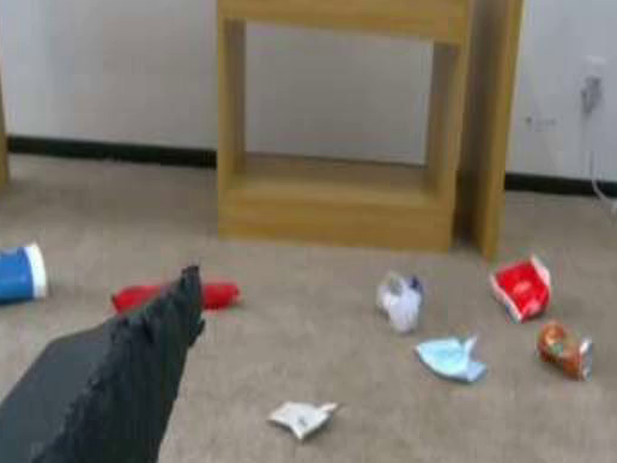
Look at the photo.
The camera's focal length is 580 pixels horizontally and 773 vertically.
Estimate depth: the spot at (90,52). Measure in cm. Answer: 195 cm
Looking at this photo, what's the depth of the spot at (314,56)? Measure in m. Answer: 1.92 m
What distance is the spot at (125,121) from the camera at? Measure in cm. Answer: 198 cm
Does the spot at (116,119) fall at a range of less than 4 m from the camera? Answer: Yes
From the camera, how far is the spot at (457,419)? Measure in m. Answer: 0.83 m
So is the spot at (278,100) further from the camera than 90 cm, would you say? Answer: Yes
